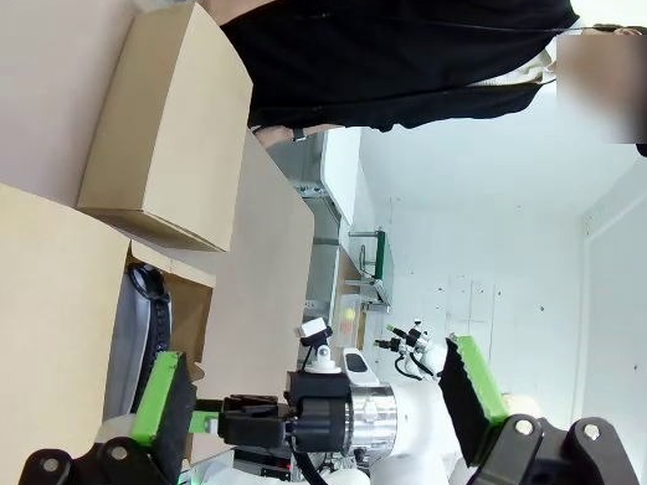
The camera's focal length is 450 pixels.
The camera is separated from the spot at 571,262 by 3.72 m.
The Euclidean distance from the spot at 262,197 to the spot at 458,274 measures 3.40 m.
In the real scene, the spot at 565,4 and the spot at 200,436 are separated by 0.98 m, point to point.
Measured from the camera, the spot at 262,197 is 0.89 m away.
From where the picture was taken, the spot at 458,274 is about 3.98 m away.
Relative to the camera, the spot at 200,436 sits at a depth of 0.69 m.
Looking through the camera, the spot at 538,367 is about 3.55 m away.
